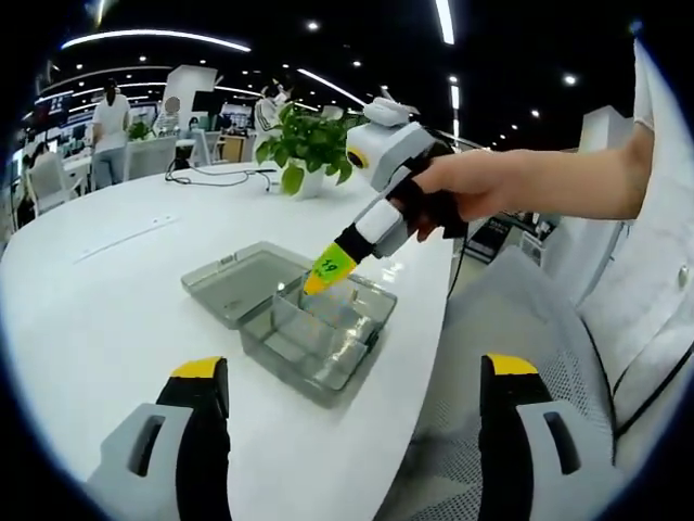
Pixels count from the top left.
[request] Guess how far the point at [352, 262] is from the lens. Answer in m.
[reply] 0.18 meters or so.
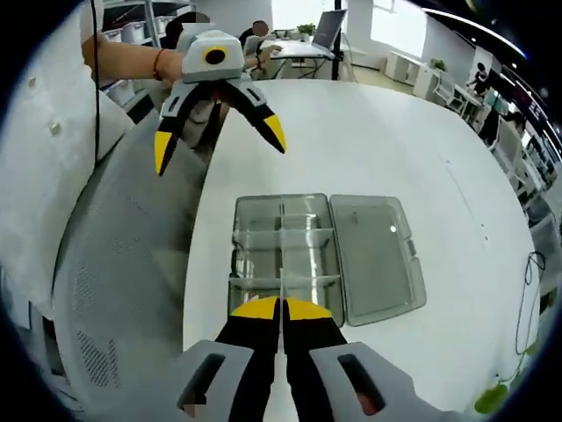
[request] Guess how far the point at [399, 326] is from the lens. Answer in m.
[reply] 0.18 meters or so.
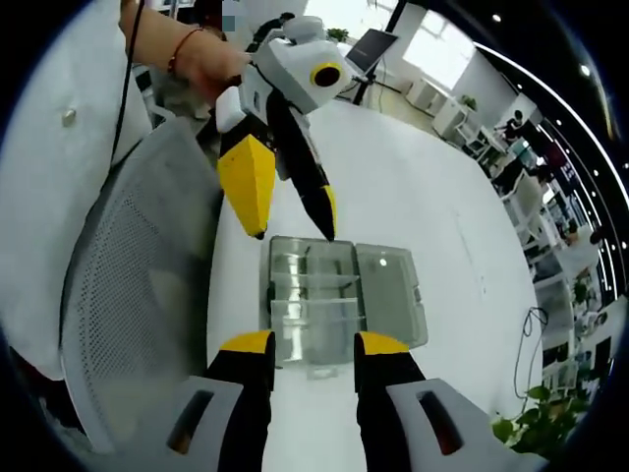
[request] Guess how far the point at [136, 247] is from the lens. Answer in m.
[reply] 0.17 meters or so.
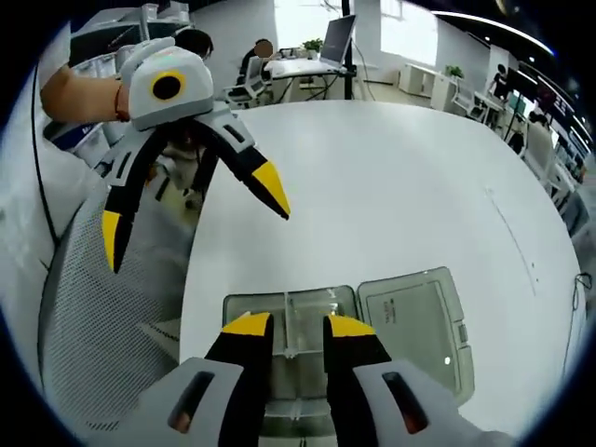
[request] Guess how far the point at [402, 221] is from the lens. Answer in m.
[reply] 0.25 meters or so.
